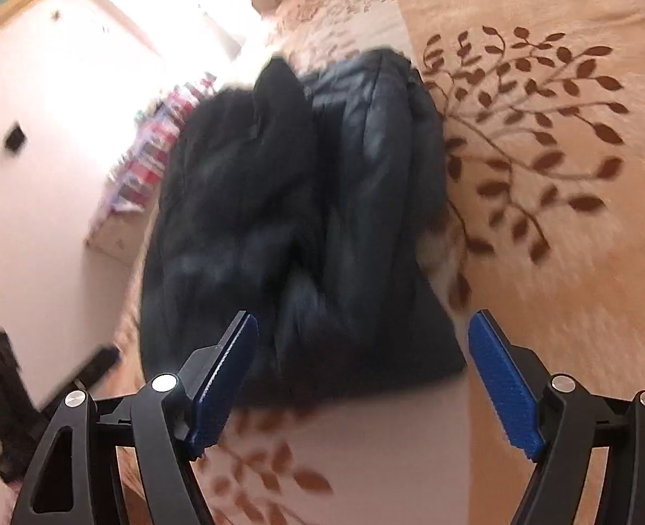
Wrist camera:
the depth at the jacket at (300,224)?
About 210mm
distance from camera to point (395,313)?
About 199mm
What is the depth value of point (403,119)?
About 218mm
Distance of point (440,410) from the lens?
About 196mm
